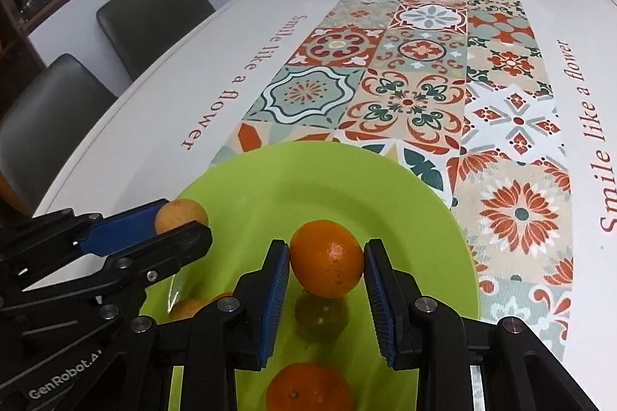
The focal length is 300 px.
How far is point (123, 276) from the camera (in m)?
0.085
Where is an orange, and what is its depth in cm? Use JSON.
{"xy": [326, 258], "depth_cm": 11.1}
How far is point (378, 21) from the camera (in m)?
0.356
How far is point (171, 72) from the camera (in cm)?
40.4
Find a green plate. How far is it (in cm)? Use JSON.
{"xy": [301, 182], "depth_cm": 20.0}
